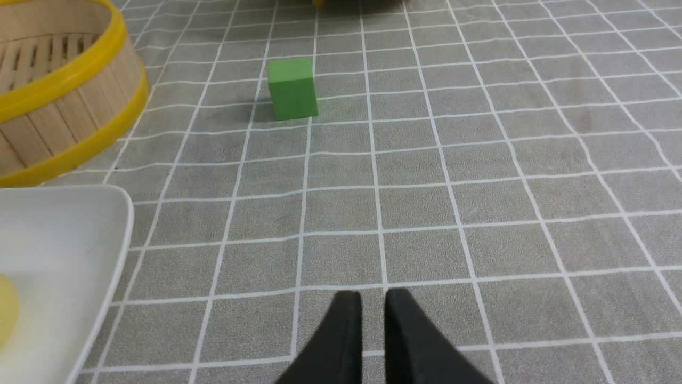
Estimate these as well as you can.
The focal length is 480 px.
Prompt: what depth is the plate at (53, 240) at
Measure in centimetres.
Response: Approximately 29.8 centimetres.

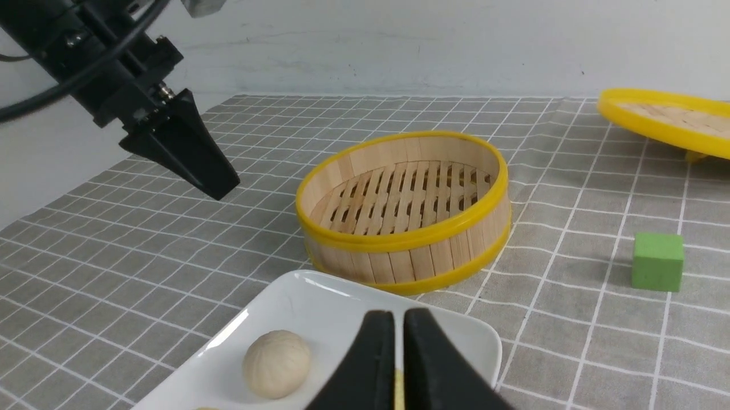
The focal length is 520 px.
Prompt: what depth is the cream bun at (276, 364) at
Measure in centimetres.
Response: Approximately 38.9 centimetres.

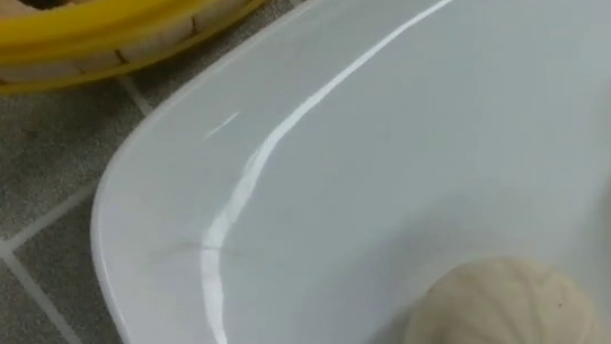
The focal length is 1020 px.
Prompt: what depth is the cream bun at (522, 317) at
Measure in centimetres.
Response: Approximately 24.1 centimetres.

